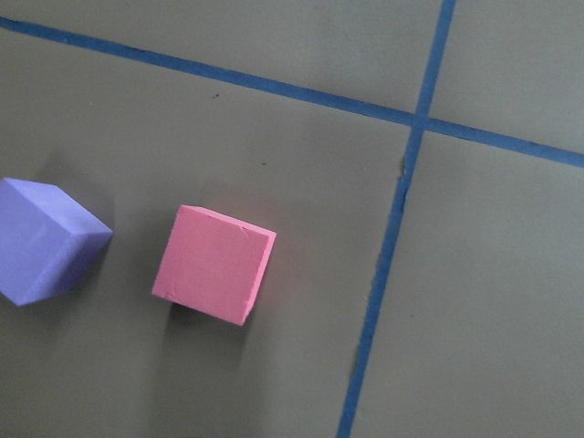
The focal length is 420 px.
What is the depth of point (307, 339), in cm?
29.0
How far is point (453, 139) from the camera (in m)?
0.294
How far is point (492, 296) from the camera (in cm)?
28.7
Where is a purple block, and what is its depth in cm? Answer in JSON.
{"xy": [51, 239], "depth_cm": 24.4}
